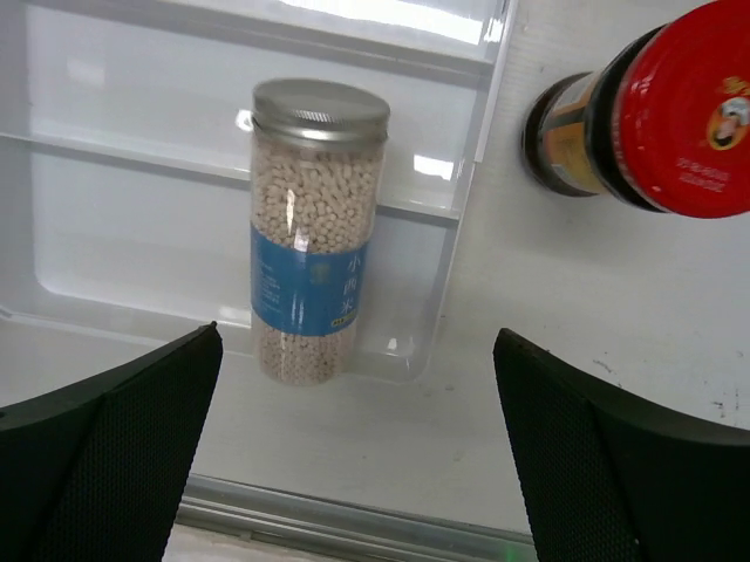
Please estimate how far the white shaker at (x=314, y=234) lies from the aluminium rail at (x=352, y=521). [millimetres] Straight line: 251 millimetres.
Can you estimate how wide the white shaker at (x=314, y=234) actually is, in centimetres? It measures about 5.5 centimetres.
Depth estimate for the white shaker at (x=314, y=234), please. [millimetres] 199 millimetres from the camera.
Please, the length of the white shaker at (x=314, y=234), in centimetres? Roughly 15.1 centimetres at its longest.
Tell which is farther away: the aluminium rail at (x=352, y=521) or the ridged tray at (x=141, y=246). Farther: the aluminium rail
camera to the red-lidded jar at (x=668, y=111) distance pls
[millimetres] About 142 millimetres.
